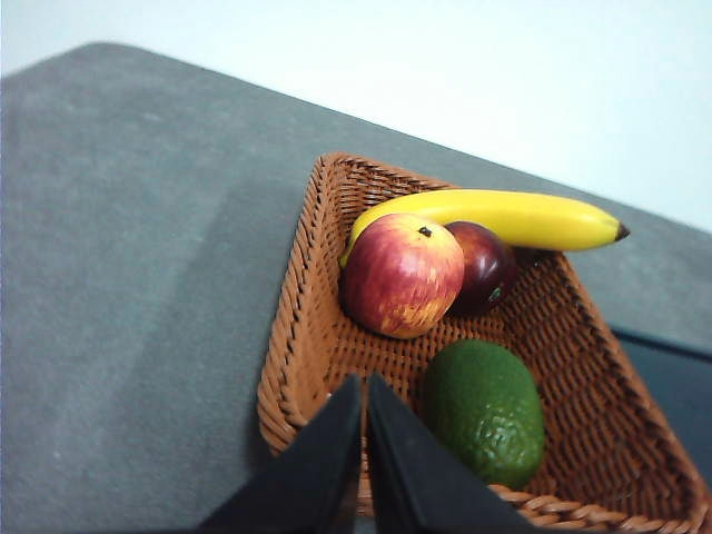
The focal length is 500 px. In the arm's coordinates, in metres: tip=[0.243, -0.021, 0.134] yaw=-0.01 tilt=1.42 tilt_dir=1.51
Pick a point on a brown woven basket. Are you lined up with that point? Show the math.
Brown woven basket: at (298, 335)
Going straight down, the gripper lands: below the picture
Error right in the picture ≈ -0.013 m
Error up in the picture ≈ 0.081 m
Picture right, in the arm's axes = (cos(yaw), sin(yaw)) = (cos(-0.01), sin(-0.01)) = (1.000, -0.010)
Picture up, in the arm's axes = (-sin(yaw), cos(yaw)) = (0.010, 1.000)
Move = error right × picture right + error up × picture up = -0.013 × (1.000, -0.010) + 0.081 × (0.010, 1.000) = (-0.012, 0.081) m
Target = tip + move = (0.243, -0.021) + (-0.012, 0.081) = (0.231, 0.060) m
Distance to move = √((-0.012)² + 0.081²) = 0.082 m
Lined up (within 0.02 m)? 0.082 ≥ 0.02, so no
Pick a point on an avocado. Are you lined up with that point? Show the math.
Avocado: at (486, 413)
Going straight down, the gripper lands: below the picture
Error right in the picture ≈ 0.073 m
Error up in the picture ≈ 0.066 m
Picture right, in the arm's axes = (cos(yaw), sin(yaw)) = (cos(-0.01), sin(-0.01)) = (1.000, -0.010)
Picture up, in the arm's axes = (-sin(yaw), cos(yaw)) = (0.010, 1.000)
Move = error right × picture right + error up × picture up = 0.073 × (1.000, -0.010) + 0.066 × (0.010, 1.000) = (0.074, 0.065) m
Target = tip + move = (0.243, -0.021) + (0.074, 0.065) = (0.317, 0.044) m
Distance to move = √(0.074² + 0.065²) = 0.098 m
Lined up (within 0.02 m)? 0.098 ≥ 0.02, so no
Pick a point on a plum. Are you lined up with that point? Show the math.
Plum: at (486, 266)
Going straight down, the gripper lands: below the picture
Error right in the picture ≈ 0.101 m
Error up in the picture ≈ 0.199 m
Picture right, in the arm's axes = (cos(yaw), sin(yaw)) = (cos(-0.01), sin(-0.01)) = (1.000, -0.010)
Picture up, in the arm's axes = (-sin(yaw), cos(yaw)) = (0.010, 1.000)
Move = error right × picture right + error up × picture up = 0.101 × (1.000, -0.010) + 0.199 × (0.010, 1.000) = (0.103, 0.198) m
Target = tip + move = (0.243, -0.021) + (0.103, 0.198) = (0.346, 0.177) m
Distance to move = √(0.103² + 0.198²) = 0.223 m
Lined up (within 0.02 m)? 0.223 ≥ 0.02, so no
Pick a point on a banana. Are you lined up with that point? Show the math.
Banana: at (495, 217)
Going straight down, the gripper lands: below the picture
Error right in the picture ≈ 0.111 m
Error up in the picture ≈ 0.246 m
Picture right, in the arm's axes = (cos(yaw), sin(yaw)) = (cos(-0.01), sin(-0.01)) = (1.000, -0.010)
Picture up, in the arm's axes = (-sin(yaw), cos(yaw)) = (0.010, 1.000)
Move = error right × picture right + error up × picture up = 0.111 × (1.000, -0.010) + 0.246 × (0.010, 1.000) = (0.113, 0.245) m
Target = tip + move = (0.243, -0.021) + (0.113, 0.245) = (0.356, 0.224) m
Distance to move = √(0.113² + 0.245²) = 0.270 m
Lined up (within 0.02 m)? 0.270 ≥ 0.02, so no
